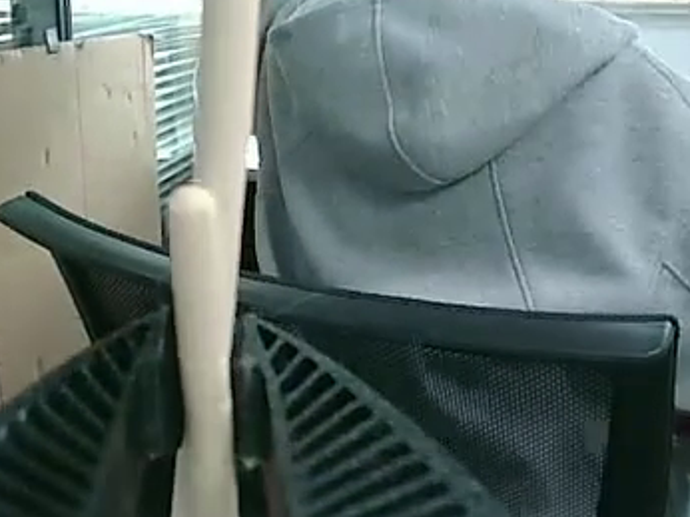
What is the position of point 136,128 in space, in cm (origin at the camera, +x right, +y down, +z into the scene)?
(-31.2, -19.4, 131.7)

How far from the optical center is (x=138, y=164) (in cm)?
133.3

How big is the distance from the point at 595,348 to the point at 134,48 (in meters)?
0.966

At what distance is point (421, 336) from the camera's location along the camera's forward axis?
538 mm

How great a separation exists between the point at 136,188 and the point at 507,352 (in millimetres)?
916

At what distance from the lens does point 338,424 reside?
110 mm

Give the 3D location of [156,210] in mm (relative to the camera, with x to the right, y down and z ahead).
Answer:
(-297, -75, 1395)

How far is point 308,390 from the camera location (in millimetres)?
117

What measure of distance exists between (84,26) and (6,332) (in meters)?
0.443

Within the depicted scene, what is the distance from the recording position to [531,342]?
0.521m

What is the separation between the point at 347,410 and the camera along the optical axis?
0.370 feet

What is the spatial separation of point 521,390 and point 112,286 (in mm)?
298

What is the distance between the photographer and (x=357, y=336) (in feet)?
1.817

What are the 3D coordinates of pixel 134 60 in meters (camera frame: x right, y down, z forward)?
(-0.311, -0.293, 1.296)

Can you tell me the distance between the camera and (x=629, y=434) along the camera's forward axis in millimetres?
568

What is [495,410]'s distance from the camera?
0.579 meters
